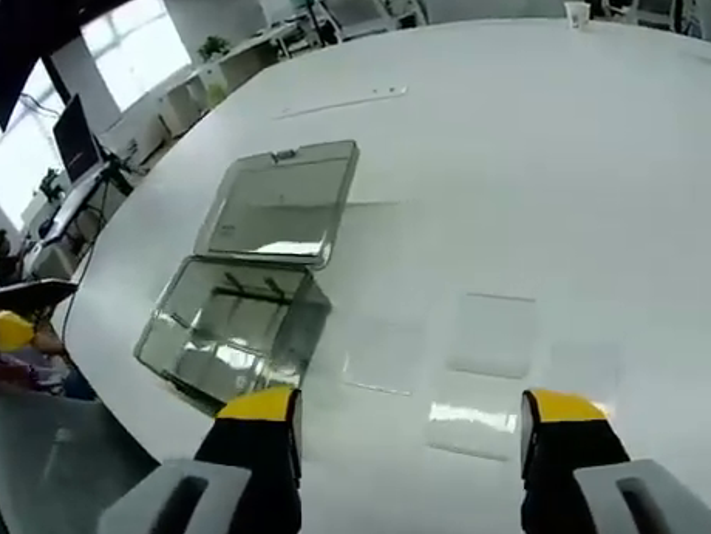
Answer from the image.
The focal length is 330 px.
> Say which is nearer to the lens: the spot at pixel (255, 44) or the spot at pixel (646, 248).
The spot at pixel (646, 248).
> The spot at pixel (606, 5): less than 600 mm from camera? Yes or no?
No.
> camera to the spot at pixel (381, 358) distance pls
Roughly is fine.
218 mm.
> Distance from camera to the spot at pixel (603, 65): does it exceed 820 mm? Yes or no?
No.
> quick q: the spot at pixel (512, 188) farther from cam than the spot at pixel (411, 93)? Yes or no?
No.
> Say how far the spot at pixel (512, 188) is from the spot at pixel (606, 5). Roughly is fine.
3037 mm.
